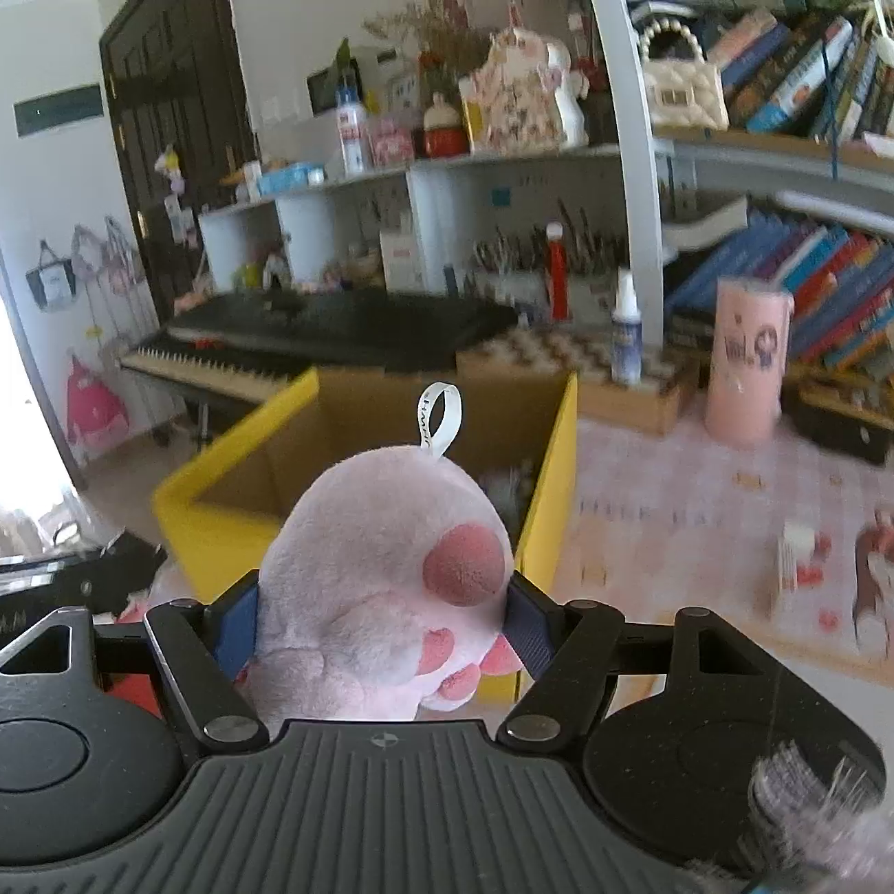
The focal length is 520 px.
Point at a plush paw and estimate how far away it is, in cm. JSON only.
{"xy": [394, 598], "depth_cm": 10.8}
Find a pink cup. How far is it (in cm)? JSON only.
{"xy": [745, 364], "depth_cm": 40.1}
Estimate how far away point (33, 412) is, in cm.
219.9
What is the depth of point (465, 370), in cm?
64.4
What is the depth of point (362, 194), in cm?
115.3
